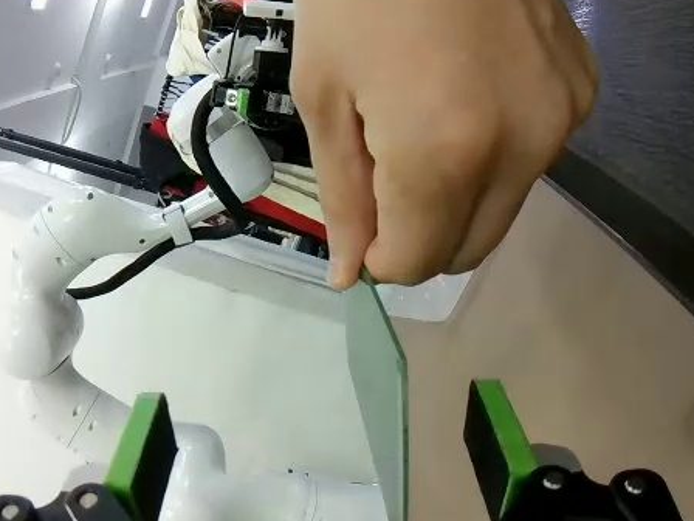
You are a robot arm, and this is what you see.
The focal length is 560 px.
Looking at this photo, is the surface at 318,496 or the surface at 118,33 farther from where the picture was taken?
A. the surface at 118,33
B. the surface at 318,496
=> A
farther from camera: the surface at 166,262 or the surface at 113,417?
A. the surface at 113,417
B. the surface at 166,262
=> B
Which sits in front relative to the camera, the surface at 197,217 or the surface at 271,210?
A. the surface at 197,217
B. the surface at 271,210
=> A
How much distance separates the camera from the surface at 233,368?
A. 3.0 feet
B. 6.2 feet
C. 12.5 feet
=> B
